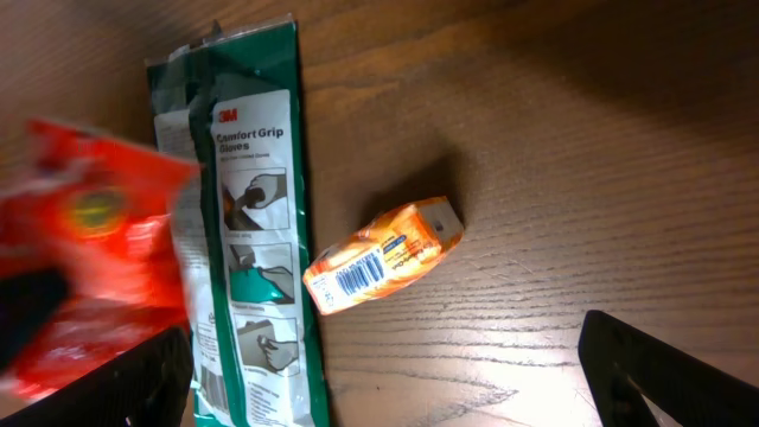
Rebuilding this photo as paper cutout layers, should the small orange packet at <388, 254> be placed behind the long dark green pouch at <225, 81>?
no

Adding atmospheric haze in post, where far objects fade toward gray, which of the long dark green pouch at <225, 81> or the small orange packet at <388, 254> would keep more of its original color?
the small orange packet

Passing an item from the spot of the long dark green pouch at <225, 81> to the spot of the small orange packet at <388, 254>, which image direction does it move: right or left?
right

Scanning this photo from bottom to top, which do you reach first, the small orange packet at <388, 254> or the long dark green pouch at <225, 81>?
the small orange packet

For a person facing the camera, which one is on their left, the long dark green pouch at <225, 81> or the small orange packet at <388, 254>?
the small orange packet

